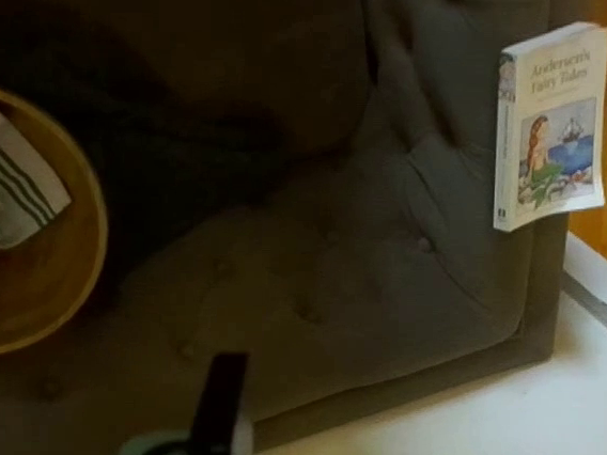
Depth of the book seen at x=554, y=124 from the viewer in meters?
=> 0.842
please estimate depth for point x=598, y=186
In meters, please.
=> 0.904
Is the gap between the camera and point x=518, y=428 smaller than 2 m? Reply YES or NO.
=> YES
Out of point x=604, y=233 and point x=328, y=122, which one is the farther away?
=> point x=604, y=233
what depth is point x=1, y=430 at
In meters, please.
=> 0.887
